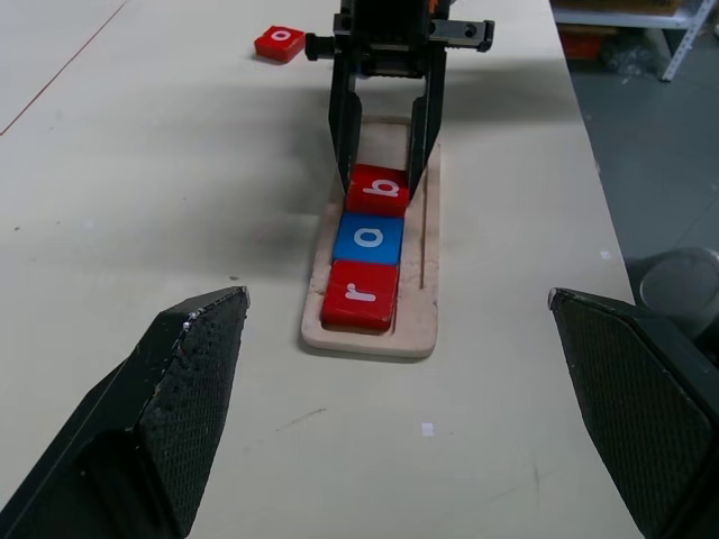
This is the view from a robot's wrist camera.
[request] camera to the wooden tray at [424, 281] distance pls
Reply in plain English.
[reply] Approximately 206 millimetres.
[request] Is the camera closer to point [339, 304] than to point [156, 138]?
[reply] Yes
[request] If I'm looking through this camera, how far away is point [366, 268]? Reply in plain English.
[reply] Estimated at 204 millimetres.
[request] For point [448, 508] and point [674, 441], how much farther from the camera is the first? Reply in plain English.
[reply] About 90 millimetres further away.
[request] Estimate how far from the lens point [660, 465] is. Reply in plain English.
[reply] It's roughly 66 millimetres from the lens.
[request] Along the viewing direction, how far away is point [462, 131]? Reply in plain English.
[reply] Maybe 279 millimetres.
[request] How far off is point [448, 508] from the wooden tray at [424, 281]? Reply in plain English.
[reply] Somewhere around 95 millimetres.
